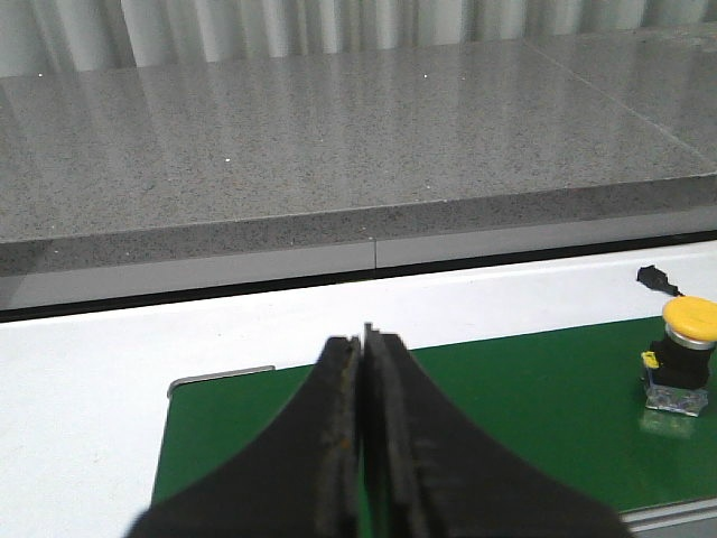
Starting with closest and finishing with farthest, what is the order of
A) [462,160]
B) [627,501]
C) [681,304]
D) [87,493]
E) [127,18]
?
[627,501]
[681,304]
[87,493]
[462,160]
[127,18]

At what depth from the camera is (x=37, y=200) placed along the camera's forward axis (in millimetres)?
618

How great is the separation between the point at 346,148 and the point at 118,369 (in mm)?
365

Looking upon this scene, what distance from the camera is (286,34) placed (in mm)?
1047

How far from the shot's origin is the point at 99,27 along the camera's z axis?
3.373 feet

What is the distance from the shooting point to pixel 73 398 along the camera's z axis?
0.50m

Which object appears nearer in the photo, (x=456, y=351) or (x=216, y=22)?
(x=456, y=351)

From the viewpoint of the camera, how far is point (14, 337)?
57.0cm

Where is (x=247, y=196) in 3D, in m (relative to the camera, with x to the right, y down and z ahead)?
(-0.123, -0.052, 0.602)

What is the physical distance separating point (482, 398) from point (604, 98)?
0.59 m

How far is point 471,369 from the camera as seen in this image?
410 millimetres

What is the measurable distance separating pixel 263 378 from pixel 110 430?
156mm

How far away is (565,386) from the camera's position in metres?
0.39

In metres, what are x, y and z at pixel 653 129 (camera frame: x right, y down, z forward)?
(0.372, -0.145, 0.701)

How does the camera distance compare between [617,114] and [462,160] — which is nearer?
[462,160]

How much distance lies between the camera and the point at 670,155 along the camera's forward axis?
63.8cm

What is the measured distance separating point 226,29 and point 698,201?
83.8 centimetres

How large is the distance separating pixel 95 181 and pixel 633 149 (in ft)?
2.08

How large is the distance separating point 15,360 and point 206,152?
0.32 metres

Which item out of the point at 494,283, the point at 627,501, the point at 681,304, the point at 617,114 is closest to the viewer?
the point at 627,501

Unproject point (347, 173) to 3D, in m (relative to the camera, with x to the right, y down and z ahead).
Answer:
(-0.014, -0.082, 0.638)

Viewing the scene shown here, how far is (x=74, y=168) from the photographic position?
682 mm

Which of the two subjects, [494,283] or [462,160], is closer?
[494,283]
